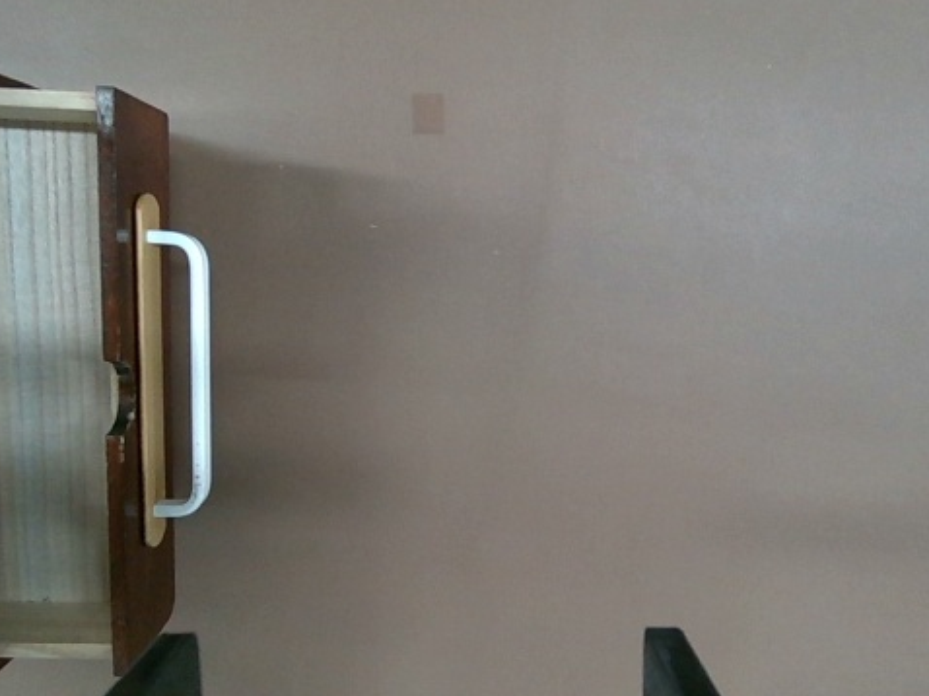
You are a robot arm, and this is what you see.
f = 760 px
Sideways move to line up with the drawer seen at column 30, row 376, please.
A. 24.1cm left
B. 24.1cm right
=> A. 24.1cm left
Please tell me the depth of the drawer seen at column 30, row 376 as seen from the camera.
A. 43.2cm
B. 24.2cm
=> A. 43.2cm
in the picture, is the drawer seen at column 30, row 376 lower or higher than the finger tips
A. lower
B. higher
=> B. higher
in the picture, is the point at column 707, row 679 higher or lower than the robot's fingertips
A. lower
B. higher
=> A. lower
